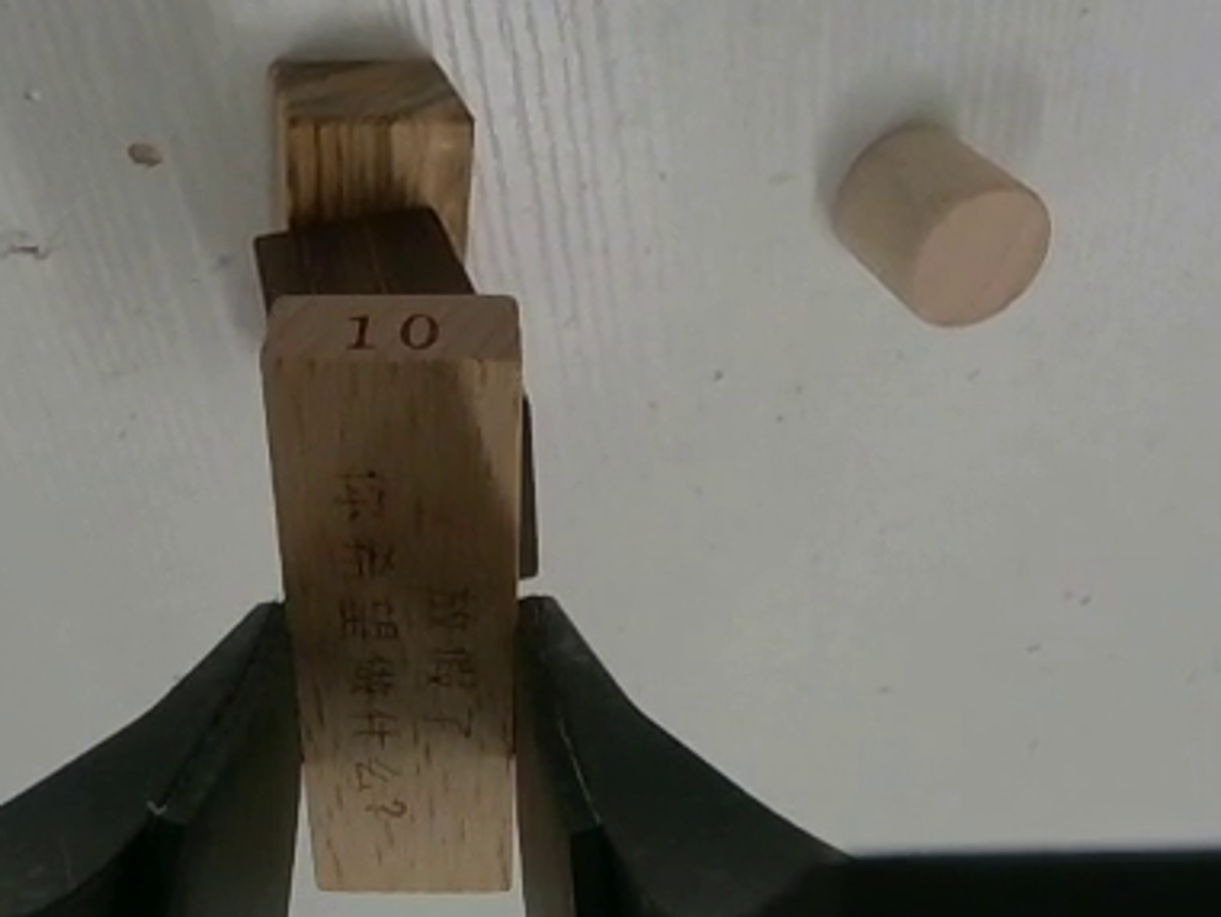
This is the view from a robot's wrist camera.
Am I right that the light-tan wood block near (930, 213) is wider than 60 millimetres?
No.
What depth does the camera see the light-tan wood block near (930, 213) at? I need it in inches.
8.9 inches.
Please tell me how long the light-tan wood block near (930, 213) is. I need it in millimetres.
39 millimetres.
